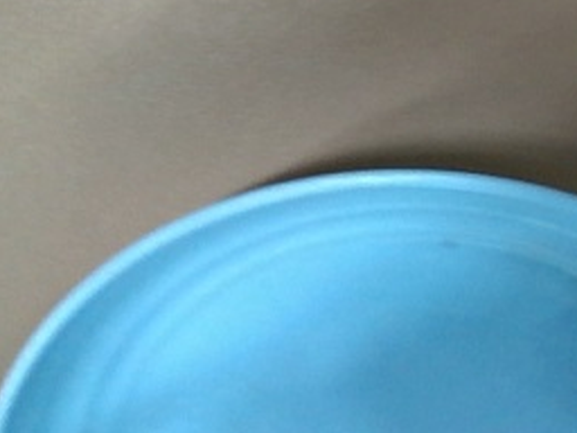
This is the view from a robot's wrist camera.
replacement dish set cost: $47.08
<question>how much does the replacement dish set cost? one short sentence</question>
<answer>the replacement dish set costs $47.08.</answer>
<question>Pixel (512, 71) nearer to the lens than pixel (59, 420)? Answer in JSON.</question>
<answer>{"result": true}</answer>
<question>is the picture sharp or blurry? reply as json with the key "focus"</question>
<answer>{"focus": "blurry"}</answer>
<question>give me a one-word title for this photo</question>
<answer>plate</answer>
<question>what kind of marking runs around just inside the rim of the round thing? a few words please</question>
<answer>raised concentric rings</answer>
